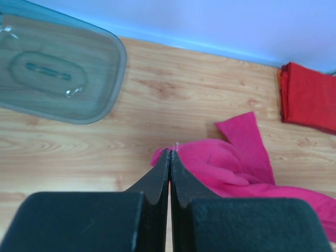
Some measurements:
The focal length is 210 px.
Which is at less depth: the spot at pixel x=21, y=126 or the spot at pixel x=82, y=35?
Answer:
The spot at pixel x=21, y=126.
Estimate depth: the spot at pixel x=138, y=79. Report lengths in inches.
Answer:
About 23.1 inches.
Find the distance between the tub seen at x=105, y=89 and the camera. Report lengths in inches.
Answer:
About 21.8 inches.
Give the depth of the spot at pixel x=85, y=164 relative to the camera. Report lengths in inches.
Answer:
About 19.7 inches.
